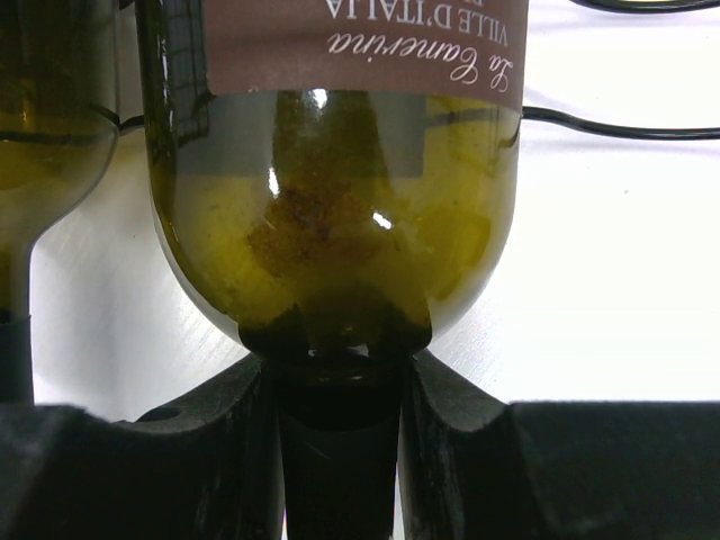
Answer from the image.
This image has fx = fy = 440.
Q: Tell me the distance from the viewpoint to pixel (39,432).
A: 3.3 centimetres
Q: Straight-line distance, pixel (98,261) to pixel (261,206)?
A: 10.9 centimetres
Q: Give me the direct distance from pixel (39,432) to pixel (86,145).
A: 9.6 centimetres
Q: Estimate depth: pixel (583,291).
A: 14.8 centimetres
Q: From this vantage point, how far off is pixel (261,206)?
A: 8.0 centimetres
